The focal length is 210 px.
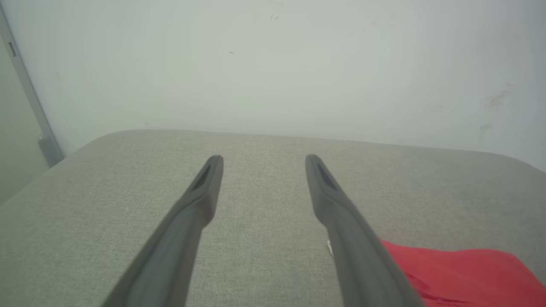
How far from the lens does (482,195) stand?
0.347 metres

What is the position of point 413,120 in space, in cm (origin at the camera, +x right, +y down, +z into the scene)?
(45.9, -7.9, 66.6)

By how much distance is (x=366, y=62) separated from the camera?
22.79 inches

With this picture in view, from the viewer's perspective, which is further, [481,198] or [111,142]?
[111,142]

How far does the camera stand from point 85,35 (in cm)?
54.3

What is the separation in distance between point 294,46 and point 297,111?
0.183 m

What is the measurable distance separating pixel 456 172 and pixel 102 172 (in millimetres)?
656

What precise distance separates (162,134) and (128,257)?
12.40 inches

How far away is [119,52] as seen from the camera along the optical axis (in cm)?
56.6

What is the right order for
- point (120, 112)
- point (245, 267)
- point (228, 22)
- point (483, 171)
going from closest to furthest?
point (245, 267), point (483, 171), point (228, 22), point (120, 112)

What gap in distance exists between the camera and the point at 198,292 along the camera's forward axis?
19.5 centimetres

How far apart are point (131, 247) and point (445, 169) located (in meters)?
0.547

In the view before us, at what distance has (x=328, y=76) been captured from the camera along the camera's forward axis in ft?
1.960

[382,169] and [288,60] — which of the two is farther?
[288,60]

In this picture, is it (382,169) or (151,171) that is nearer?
(151,171)

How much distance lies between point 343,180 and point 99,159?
438 millimetres

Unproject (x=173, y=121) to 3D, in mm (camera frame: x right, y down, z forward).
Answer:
(-316, -76, 671)

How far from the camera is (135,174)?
0.335 meters

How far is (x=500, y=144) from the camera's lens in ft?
2.321

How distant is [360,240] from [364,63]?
2.045 feet

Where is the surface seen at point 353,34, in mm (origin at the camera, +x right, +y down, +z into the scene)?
(215, -291, 544)

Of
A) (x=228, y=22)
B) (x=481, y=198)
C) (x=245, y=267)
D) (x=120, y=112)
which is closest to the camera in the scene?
(x=245, y=267)

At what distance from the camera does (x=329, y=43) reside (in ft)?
1.818
